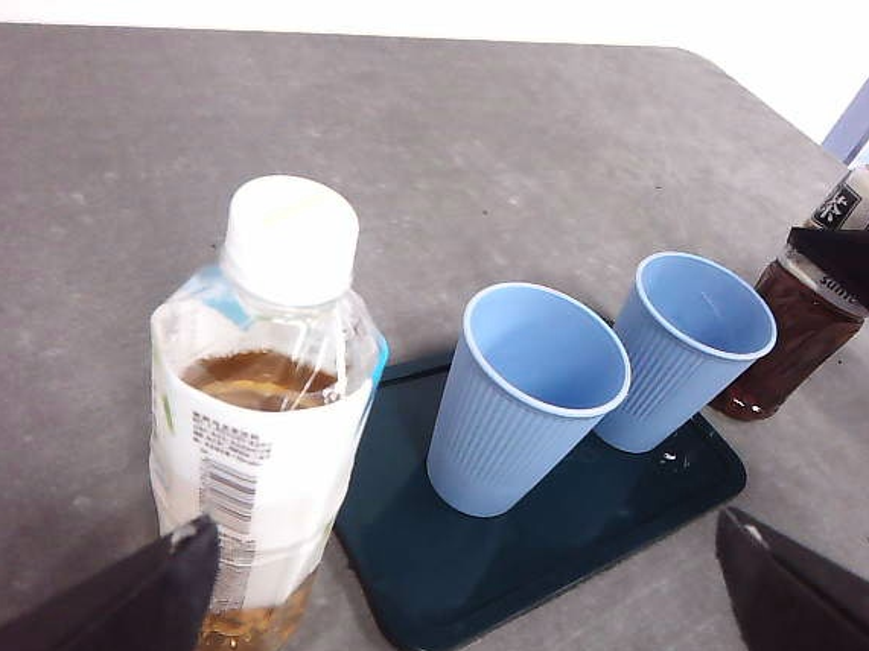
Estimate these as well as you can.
### Suppose a robot labels objects in order along a horizontal pass, and the blue cup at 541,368 gets a later label than the white cap at 291,239. Did it start at the right or left?
left

### Suppose someone stood far beyond both objects, looking straight back toward the camera. Which would be nearer to them, the white cap at 291,239 or the blue cup?
the blue cup

### With the photo rotated by two full turns, is the blue cup to the right or left of the white cap at 291,239?
right

### Would the blue cup lead if the white cap at 291,239 and the blue cup got reeled in toward the camera together?
no

